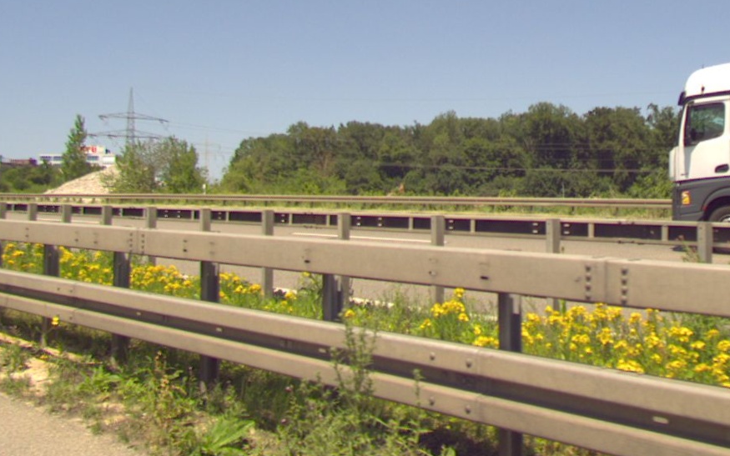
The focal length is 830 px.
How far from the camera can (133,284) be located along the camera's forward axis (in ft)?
34.2

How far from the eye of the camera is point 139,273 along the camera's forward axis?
34.7ft

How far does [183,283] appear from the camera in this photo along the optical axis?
35.3ft

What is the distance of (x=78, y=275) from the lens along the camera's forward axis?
35.0ft

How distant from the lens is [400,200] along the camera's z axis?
38.2 metres

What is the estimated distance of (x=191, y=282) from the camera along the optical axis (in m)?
11.0

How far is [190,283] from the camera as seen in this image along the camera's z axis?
10.4 meters

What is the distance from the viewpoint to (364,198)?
4550cm

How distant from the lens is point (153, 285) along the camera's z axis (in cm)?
1060
